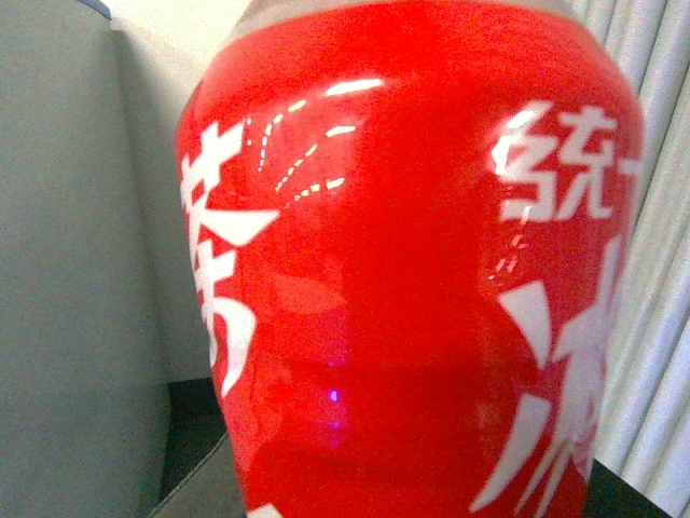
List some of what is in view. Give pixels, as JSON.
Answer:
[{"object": "drink", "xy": [410, 271]}]

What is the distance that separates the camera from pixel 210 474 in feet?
0.240

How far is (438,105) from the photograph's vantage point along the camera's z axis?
0.068 metres
